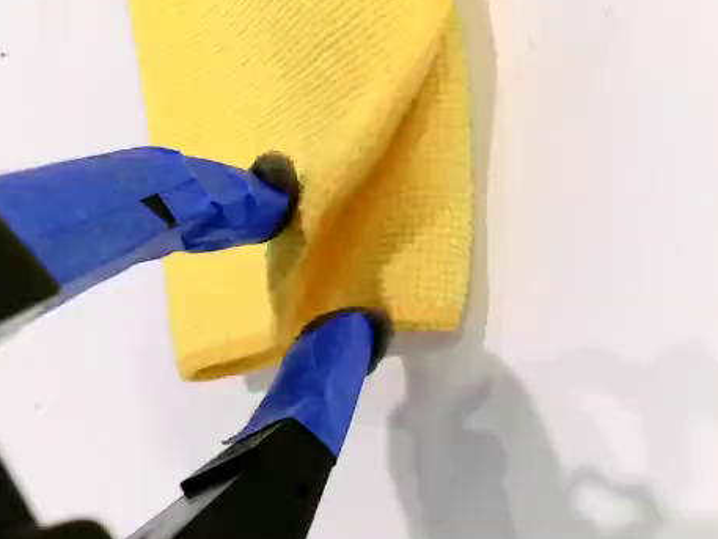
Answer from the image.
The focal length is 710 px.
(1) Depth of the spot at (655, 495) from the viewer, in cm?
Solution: That's 17.1 cm.
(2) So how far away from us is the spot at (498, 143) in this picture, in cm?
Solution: That's 17.9 cm.
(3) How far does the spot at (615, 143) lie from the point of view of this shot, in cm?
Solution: Close to 16.5 cm.
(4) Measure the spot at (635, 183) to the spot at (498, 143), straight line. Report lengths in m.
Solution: Approximately 0.035 m.
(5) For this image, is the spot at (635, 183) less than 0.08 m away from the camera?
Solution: no
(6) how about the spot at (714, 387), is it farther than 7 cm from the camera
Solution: yes
